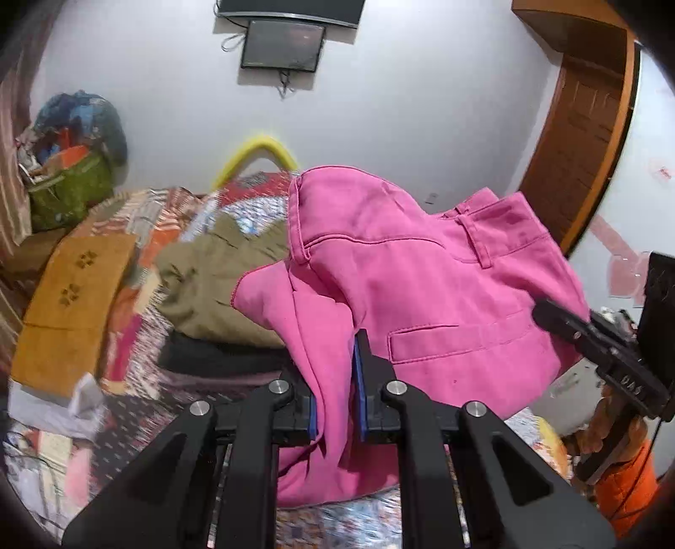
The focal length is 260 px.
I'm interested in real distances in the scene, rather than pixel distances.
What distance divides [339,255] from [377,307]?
0.030m

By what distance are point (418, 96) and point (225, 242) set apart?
155.2 centimetres

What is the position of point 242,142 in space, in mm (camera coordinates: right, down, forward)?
(-551, -745, 1282)

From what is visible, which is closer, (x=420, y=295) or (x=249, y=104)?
(x=420, y=295)

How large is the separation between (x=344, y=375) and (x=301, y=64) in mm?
1429

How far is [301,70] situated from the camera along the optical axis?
3.368 ft

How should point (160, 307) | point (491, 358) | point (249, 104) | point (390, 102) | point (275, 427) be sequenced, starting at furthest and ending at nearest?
point (390, 102) > point (249, 104) > point (160, 307) > point (491, 358) > point (275, 427)

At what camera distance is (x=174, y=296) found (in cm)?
29.4

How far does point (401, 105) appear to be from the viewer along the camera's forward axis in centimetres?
132.6

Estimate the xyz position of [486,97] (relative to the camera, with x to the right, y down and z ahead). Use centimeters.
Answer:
(106.6, -126.0, 132.4)

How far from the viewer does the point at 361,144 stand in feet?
4.838

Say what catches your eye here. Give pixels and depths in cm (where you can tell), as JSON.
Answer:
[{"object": "wooden door", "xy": [578, 139]}, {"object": "pink pants", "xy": [414, 287], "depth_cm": 12.3}]

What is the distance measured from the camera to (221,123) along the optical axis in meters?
1.162

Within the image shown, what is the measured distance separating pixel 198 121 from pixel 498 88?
2.026 metres

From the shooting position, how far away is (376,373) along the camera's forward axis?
8.7 cm

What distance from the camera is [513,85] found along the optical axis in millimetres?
1247

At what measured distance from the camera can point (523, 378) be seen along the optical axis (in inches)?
4.57

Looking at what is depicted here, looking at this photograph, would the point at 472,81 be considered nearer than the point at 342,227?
No
